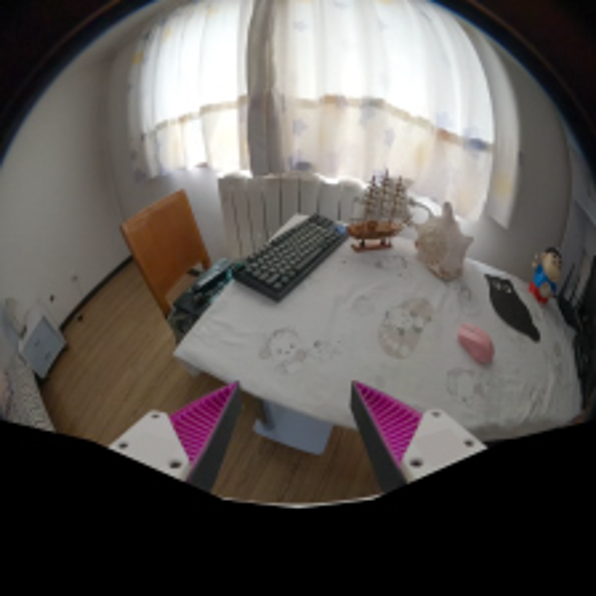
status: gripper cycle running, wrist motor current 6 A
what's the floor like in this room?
Brown wood-look planks
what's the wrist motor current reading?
The wrist motor current is 6 A.
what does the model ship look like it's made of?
Wood, by the look of it
Depth-wise, the point at (230, 118) or the spot at (333, 347): which comes first?
The spot at (333, 347).
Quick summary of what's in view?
A two-jaw gripper faces a cloth-covered table holding a keyboard, a model sailing ship, a large shell, a pink mouse and a small figurine, with a curtained window behind.
